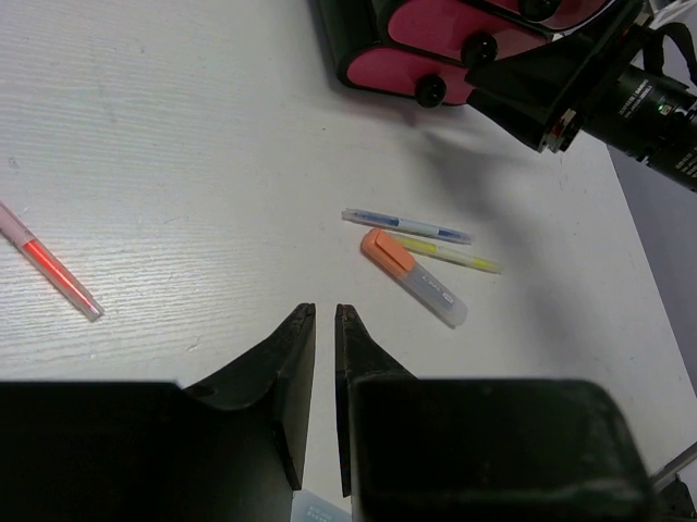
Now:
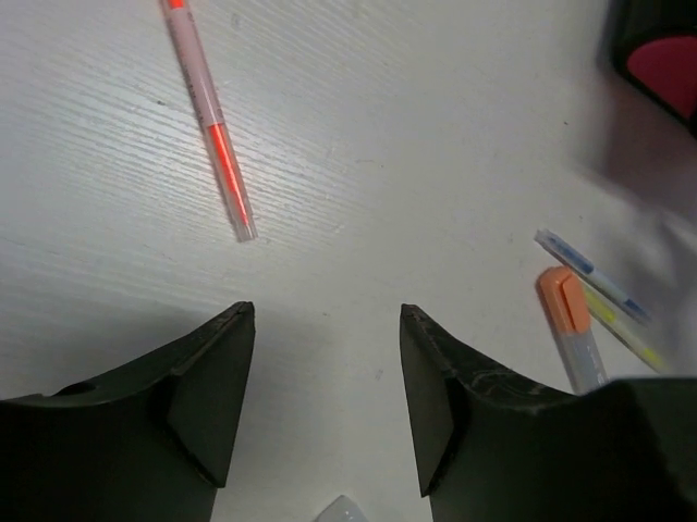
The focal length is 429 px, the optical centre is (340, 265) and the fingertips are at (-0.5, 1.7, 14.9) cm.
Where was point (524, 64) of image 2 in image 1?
[269, 103]
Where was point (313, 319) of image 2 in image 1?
[185, 353]
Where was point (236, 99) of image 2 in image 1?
[40, 218]
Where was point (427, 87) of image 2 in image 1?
[198, 148]
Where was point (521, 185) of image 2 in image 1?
[310, 185]
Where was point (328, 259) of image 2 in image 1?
[175, 303]
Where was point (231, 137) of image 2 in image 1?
[48, 247]
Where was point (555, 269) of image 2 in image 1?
[369, 233]
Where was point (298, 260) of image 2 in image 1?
[150, 314]
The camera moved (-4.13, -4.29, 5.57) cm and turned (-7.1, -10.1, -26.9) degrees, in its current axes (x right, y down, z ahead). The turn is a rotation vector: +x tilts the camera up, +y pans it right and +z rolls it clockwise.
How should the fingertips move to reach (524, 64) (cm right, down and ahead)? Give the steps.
Same point in image 1: (269, 103)
Lens distortion: small
Without the rotation = (269, 103) rotated by (7.1, 10.1, 26.9) degrees = (439, 42)
Parallax in x = 439 − 524 = -85 px
Pixels from centre = 439 − 340 = 99 px
Depth = (focal length × move right − pixels from centre × move ahead) ÷ parallax = (429 × (-4.13) − 99 × 5.57) ÷ (-85) = (-1771.77 − 551.43) ÷ (-85) = -2323.2 ÷ (-85) = 27.3 cm
Right of the camera ≈ 11.9 cm
Down from the camera ≈ -12.9 cm
From the fingertips = (right, down, depth) − fingertips = (11.9, -12.9, 27.3) − (-0.5, 1.7, 14.9) = (12.4, -14.6, 12.4) cm
Between the fingers? no
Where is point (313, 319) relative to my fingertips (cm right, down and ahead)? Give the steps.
Same point in image 1: (185, 353)
Lens distortion: small
Without the rotation = (185, 353) rotated by (7.1, 10.1, 26.9) degrees = (255, 240)
Parallax in y = 240 − 319 = -79 px
Pixels from centre = 240 − 265 = -25 px
Depth = (focal length × move down − pixels from centre × move ahead) ÷ parallax = (429 × (-4.29) − (-25) × 5.57) ÷ (-79) = (-1840.41 − (-139.25)) ÷ (-79) = -1701.16 ÷ (-79) = 21.5 cm
Right of the camera = (x − centre x) × depth ÷ focal length = (313 − 340) × 21.5 ÷ 429 = -1.4 cm
Down from the camera = (y − centre y) × depth ÷ focal length = (319 − 265) × 21.5 ÷ 429 = 2.7 cm
From the fingertips = (right, down, depth) − fingertips = (-1.4, 2.7, 21.5) − (-0.5, 1.7, 14.9) = (-0.9, 1.0, 6.6) cm
Between the fingers? no
